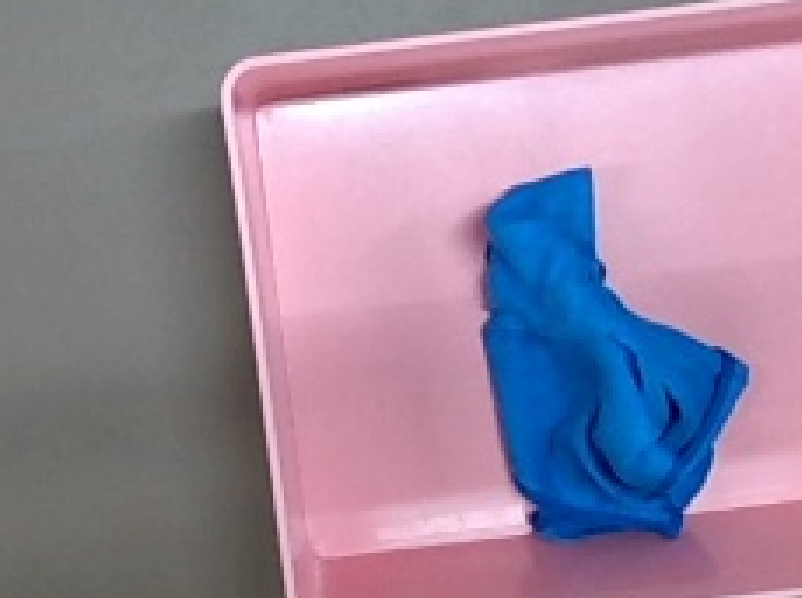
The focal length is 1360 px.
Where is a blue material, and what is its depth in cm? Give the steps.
Position in the image: (614, 403)
Endpoints: (578, 169), (651, 529)
Size in pixels = sqrt((651 - 578)**2 + (529 - 169)**2) = 367 px
Real size ~ 16.3 cm
Depth = focal length * real size / size in pixels = 1360 * 16.3 / 367 = 60.4 cm
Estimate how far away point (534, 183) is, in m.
0.59
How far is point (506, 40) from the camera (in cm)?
52.3
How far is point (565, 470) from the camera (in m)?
0.61
